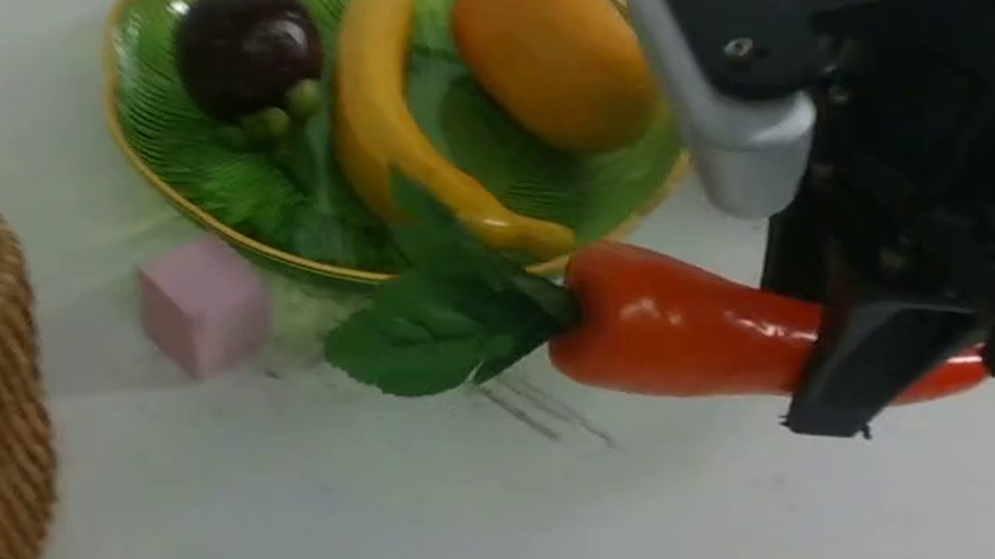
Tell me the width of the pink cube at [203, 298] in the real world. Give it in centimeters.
Roughly 4.8cm.
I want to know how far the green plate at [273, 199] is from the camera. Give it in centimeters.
57.4cm from the camera.
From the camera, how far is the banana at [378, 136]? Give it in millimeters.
The depth is 556mm.
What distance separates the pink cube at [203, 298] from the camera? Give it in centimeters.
About 50.3cm.
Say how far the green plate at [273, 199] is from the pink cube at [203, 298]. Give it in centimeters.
Close to 8.7cm.
